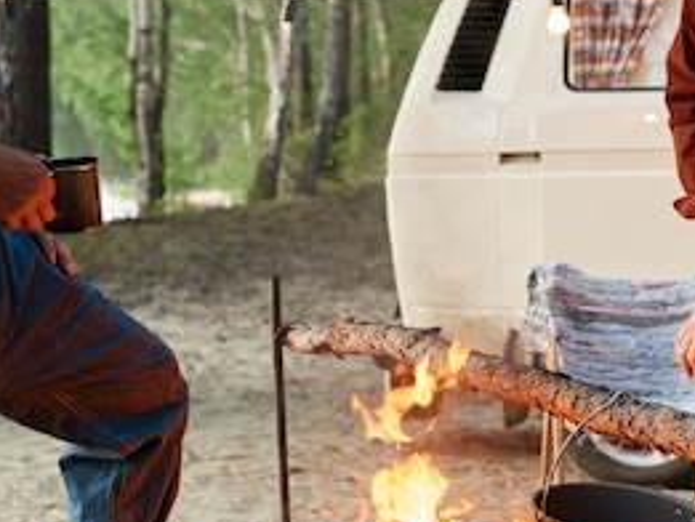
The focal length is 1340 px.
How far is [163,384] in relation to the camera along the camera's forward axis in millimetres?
2791

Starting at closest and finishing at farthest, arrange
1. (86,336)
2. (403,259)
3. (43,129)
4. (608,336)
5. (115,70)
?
(86,336)
(608,336)
(403,259)
(43,129)
(115,70)

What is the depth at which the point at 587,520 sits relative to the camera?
2.82 meters

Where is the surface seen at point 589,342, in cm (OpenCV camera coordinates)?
(83, 28, 455)

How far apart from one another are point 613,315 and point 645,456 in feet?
2.46

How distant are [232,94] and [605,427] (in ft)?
102

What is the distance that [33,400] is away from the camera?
269cm

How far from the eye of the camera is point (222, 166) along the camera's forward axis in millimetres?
36177

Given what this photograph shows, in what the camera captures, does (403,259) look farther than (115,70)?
No

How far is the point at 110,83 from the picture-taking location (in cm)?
3391

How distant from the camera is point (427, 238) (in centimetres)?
542

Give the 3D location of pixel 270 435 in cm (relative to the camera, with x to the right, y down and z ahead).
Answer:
(-34, 79, 622)

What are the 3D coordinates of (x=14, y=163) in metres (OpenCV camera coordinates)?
(-0.52, -0.15, 2.20)

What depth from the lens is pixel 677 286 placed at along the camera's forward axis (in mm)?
4747

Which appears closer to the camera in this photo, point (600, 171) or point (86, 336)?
point (86, 336)

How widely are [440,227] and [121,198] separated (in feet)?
103

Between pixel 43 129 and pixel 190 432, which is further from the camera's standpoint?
pixel 43 129

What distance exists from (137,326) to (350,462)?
126 inches

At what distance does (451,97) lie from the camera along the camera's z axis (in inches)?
213

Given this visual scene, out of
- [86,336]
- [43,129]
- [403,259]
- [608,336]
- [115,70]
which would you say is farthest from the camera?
[115,70]

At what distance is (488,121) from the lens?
5.31 meters

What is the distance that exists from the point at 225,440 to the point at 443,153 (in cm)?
176

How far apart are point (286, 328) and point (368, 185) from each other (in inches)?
585
